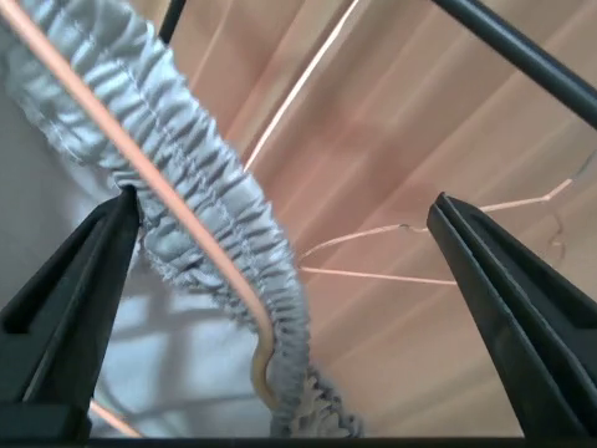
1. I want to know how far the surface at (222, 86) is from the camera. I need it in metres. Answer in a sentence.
The z-distance from the camera to the surface at (222, 86) is 0.844 metres.
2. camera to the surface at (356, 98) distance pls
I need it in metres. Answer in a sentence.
The z-distance from the camera to the surface at (356, 98) is 0.739 metres.
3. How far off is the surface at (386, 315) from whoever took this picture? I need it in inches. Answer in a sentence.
In this image, the depth of the surface at (386, 315) is roughly 36.2 inches.
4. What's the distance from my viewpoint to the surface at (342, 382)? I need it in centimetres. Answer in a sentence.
The range from the camera to the surface at (342, 382) is 107.4 centimetres.
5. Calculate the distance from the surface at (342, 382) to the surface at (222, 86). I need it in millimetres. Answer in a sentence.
The surface at (342, 382) and the surface at (222, 86) sit about 799 millimetres from each other.
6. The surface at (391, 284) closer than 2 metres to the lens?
yep
